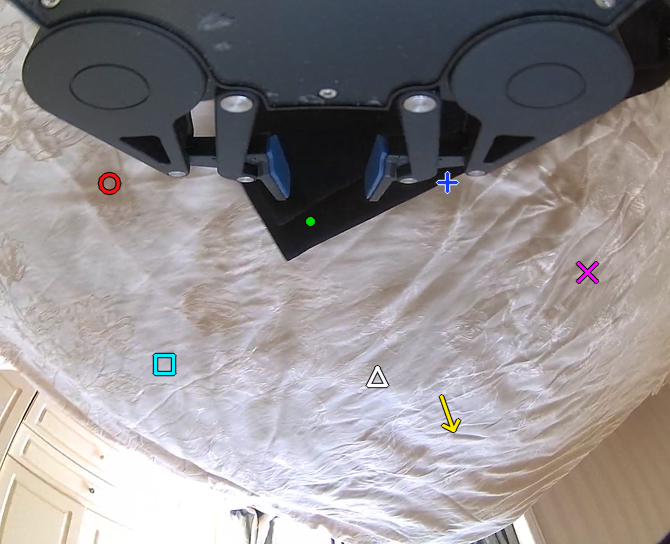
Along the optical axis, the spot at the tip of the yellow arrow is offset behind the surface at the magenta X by 13.2 centimetres.
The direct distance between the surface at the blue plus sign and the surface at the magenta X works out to 26.5 centimetres.
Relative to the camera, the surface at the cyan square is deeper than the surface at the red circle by 9.0 centimetres.
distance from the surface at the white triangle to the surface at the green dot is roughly 19.5 centimetres
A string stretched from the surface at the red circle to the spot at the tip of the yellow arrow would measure 56.4 centimetres.
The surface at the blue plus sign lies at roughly 23.9 centimetres from the camera.
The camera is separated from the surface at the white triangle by 32.8 centimetres.
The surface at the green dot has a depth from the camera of 22.9 centimetres.
